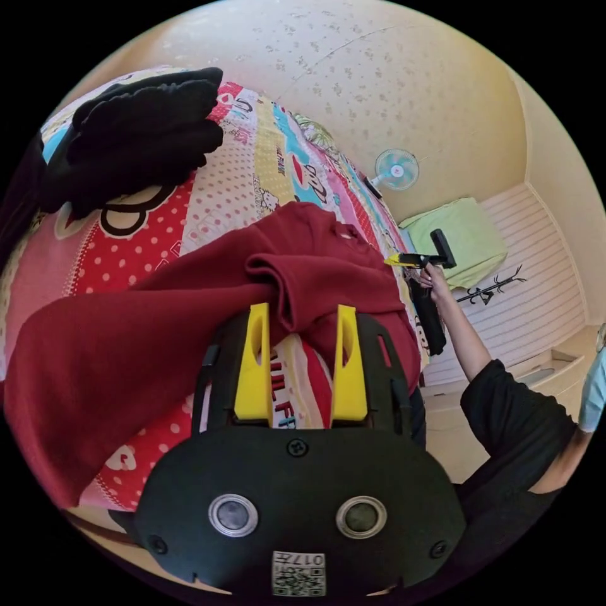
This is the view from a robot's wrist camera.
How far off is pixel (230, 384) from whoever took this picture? I'd estimate 7.0 centimeters.
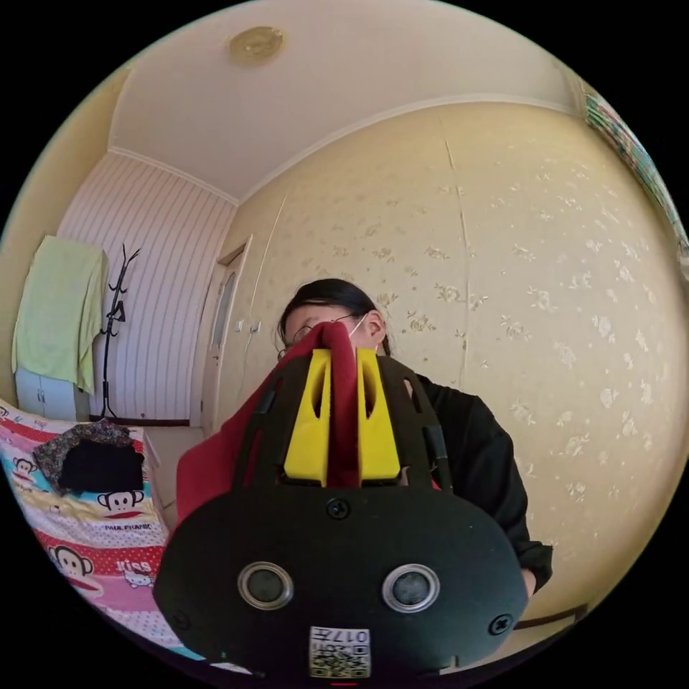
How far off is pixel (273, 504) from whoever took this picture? I'd estimate 4.6 centimeters.
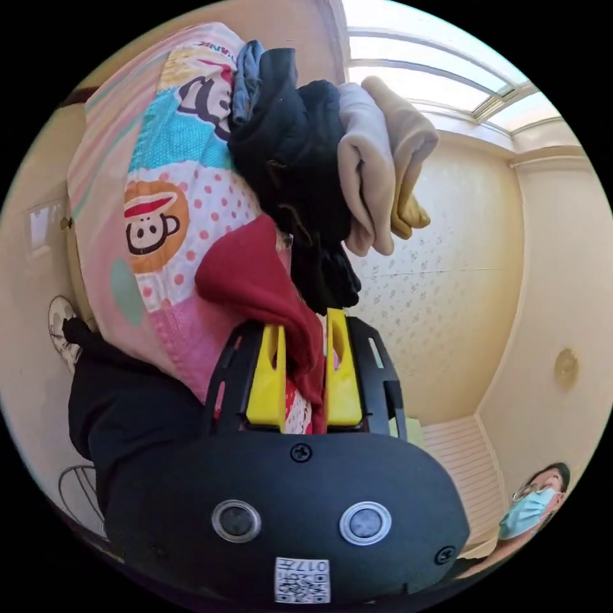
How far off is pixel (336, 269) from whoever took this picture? I'd estimate 40.8 centimeters.
